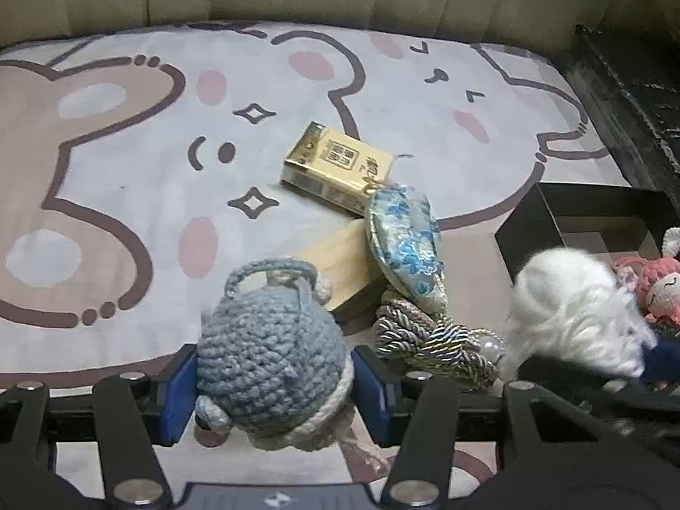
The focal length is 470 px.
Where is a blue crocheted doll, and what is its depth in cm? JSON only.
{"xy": [275, 368], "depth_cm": 12.5}
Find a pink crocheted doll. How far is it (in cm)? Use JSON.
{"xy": [658, 283], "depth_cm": 31.3}
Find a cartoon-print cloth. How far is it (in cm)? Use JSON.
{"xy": [101, 178], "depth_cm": 35.8}
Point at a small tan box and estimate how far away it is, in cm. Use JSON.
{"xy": [327, 164], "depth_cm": 35.0}
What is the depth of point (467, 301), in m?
0.329
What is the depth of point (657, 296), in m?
0.312
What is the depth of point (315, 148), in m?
0.358
